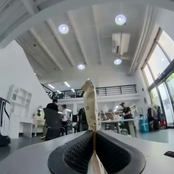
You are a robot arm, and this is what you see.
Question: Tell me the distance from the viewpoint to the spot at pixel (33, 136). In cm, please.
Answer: 255.4 cm.

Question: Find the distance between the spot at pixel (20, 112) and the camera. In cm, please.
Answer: 250.1 cm.

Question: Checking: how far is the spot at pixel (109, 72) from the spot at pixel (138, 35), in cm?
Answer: 379.2 cm.

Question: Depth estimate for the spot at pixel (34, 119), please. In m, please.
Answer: 2.959 m.

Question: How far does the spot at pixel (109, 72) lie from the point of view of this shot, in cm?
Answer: 688.0 cm.

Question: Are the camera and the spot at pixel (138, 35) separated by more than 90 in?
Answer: Yes.

